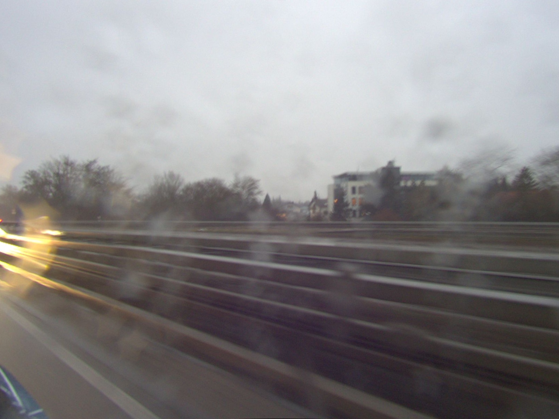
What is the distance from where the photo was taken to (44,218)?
74.6 meters

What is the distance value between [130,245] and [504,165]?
3608cm

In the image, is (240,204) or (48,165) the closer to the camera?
(240,204)

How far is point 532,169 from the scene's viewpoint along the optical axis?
118ft

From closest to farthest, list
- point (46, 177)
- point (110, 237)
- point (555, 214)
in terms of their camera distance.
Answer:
point (110, 237) → point (555, 214) → point (46, 177)

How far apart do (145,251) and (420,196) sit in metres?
79.2

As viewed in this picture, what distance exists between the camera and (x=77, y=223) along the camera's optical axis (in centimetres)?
5604

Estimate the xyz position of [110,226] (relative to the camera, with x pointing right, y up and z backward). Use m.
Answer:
(-22.33, -2.15, -46.47)

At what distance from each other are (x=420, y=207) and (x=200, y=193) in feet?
161

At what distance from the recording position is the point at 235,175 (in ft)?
202

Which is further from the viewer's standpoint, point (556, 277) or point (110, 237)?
point (110, 237)

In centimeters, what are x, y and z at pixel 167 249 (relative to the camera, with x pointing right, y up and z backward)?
(-240, -84, -748)

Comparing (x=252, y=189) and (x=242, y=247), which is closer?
(x=242, y=247)

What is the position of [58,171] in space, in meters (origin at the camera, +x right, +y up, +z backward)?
(-38.58, 6.46, -61.15)

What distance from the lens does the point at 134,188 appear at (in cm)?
4886

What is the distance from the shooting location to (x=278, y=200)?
56.0 metres

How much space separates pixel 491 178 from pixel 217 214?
50.1 m

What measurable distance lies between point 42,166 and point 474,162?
2619 inches

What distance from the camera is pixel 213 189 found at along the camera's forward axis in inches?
2921

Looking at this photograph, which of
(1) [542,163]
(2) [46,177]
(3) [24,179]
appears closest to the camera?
(1) [542,163]

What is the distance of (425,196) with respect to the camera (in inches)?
3084

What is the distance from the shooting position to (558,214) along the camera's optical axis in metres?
26.9

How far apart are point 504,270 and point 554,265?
0.40 m
